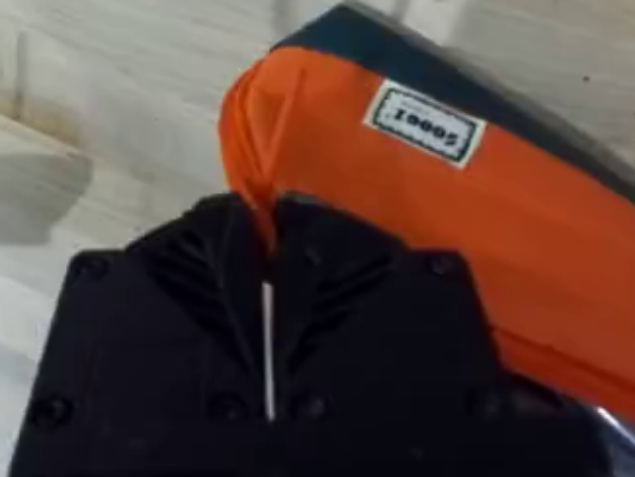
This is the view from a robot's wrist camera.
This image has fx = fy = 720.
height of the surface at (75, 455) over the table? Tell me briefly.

It's 0.224m up.

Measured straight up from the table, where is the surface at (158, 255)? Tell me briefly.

It's 0.186m up.

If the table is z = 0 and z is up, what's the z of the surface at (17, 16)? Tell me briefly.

It's 0.000m up.

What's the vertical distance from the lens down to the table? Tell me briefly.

The camera is at 0.278m.

